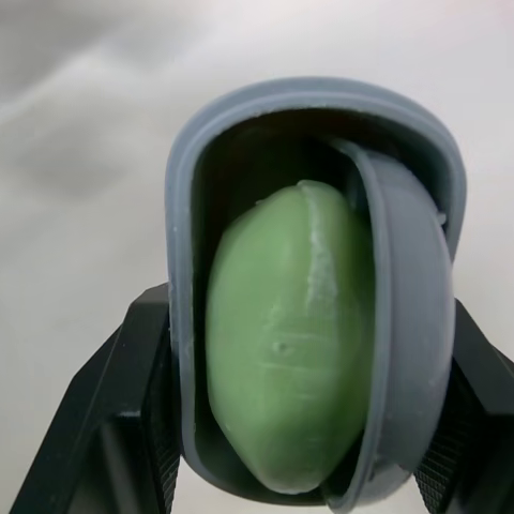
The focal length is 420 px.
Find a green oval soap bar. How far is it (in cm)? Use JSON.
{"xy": [287, 342], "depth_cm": 5.5}
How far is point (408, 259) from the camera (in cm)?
5.3
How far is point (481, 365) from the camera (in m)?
0.062
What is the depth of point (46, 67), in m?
0.205
